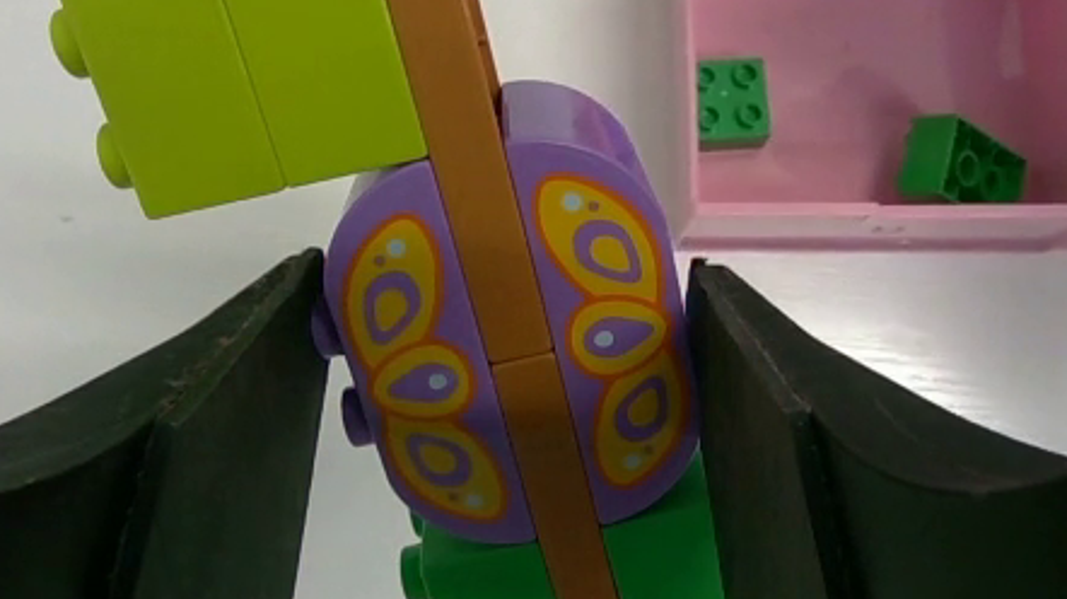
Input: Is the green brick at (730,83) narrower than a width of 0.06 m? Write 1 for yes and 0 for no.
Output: 1
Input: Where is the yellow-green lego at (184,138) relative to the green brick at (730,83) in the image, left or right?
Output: Left
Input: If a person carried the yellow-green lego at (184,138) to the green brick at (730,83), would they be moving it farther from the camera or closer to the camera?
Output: Farther
